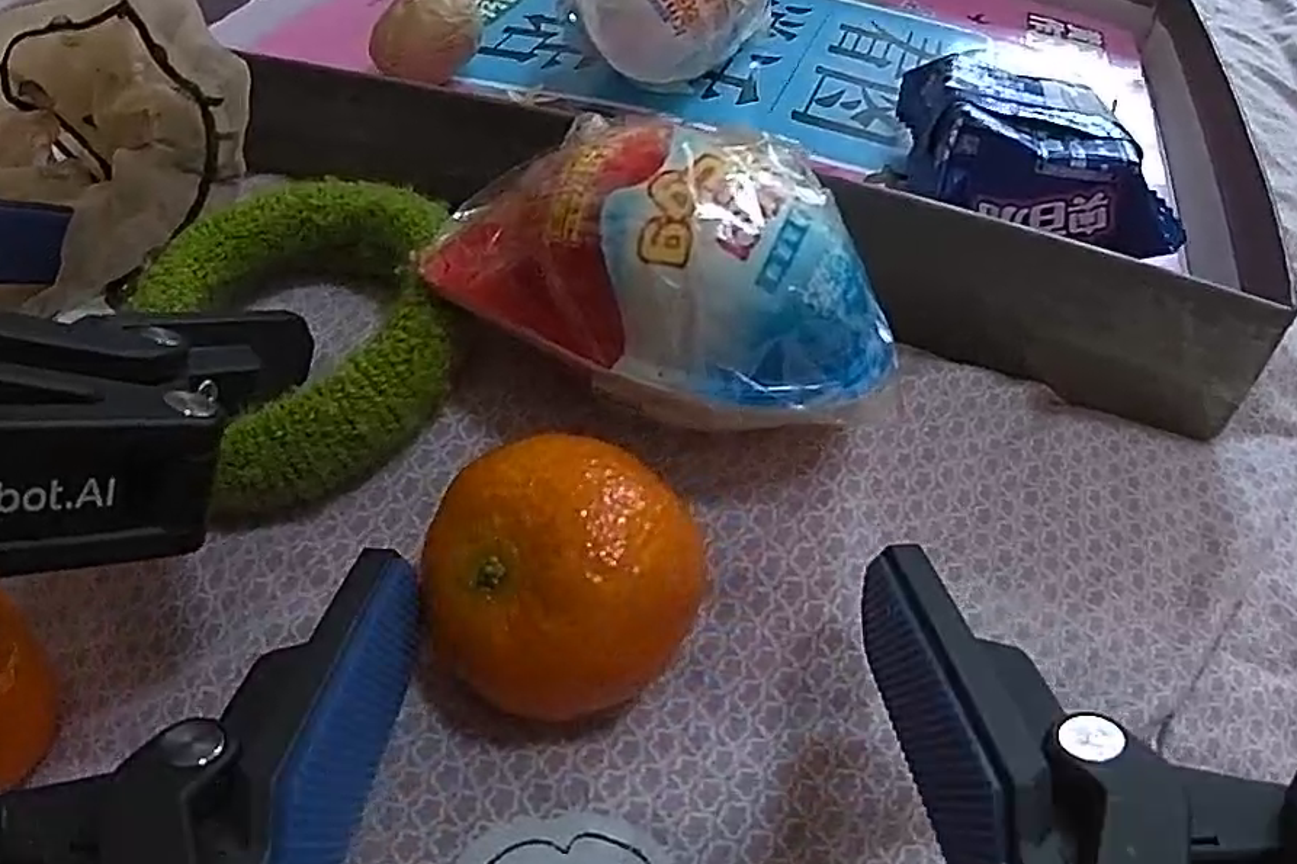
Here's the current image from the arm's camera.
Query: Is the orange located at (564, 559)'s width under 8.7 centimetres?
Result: Yes.
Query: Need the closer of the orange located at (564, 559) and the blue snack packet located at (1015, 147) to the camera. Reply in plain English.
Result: The orange is nearer the lens.
